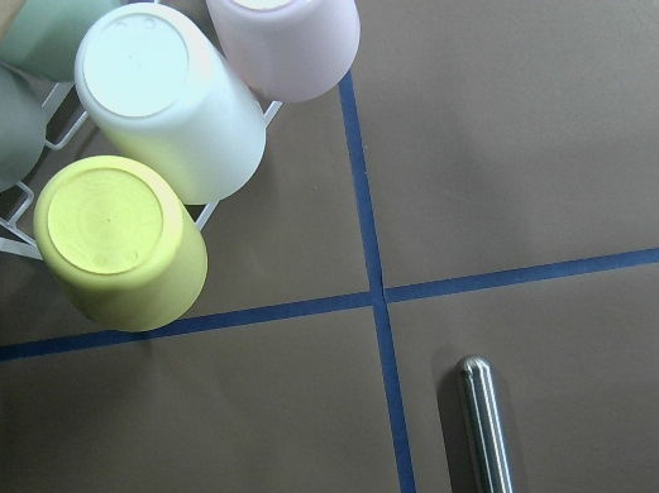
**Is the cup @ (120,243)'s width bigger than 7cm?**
no

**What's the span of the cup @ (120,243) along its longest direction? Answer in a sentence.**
The span of the cup @ (120,243) along its longest direction is 8.7cm.

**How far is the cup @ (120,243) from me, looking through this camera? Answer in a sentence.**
Relative to the camera, the cup @ (120,243) sits at a depth of 23.4cm.

